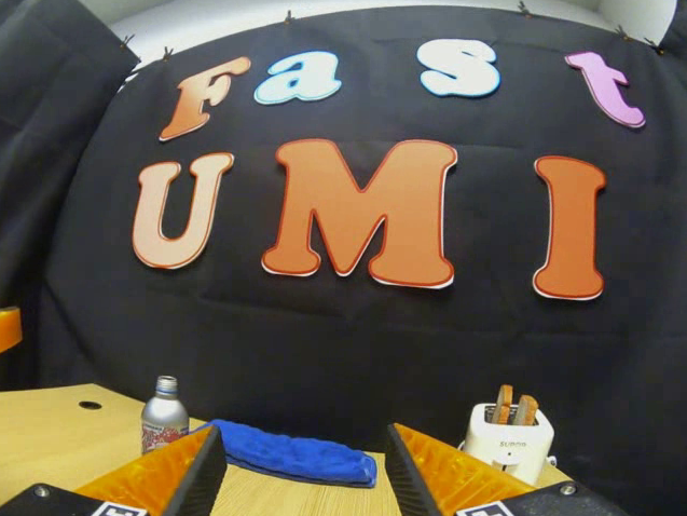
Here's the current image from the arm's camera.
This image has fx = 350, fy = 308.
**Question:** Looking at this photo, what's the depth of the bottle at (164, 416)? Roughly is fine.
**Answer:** 0.32 m

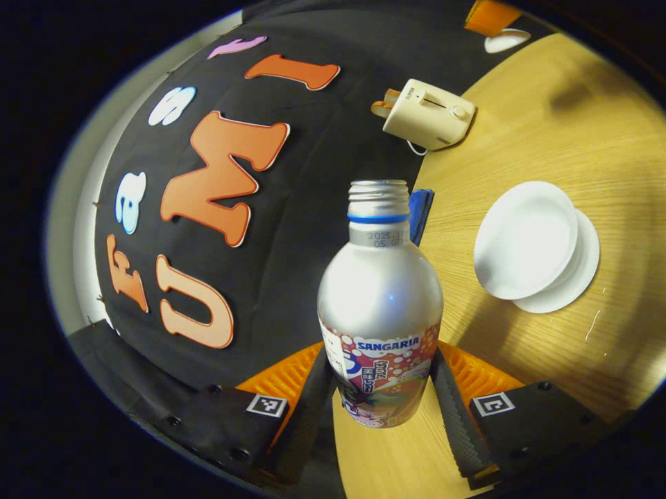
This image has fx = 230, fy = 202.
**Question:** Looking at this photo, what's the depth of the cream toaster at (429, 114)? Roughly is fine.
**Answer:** 0.31 m

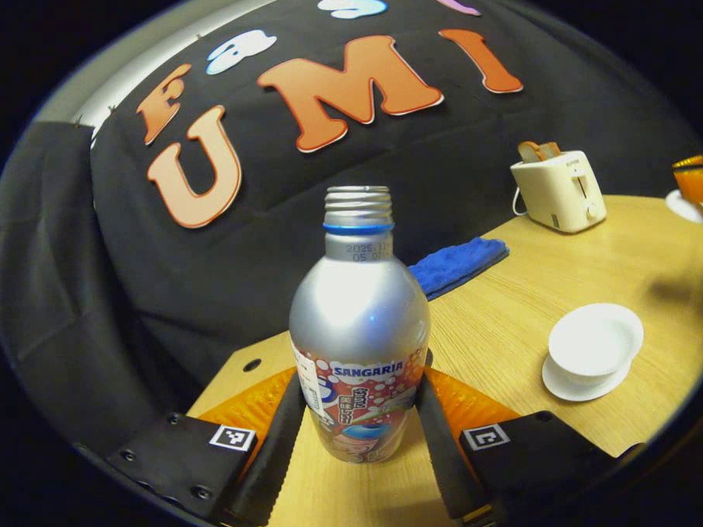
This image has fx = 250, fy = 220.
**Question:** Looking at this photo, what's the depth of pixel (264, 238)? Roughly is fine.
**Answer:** 0.54 m

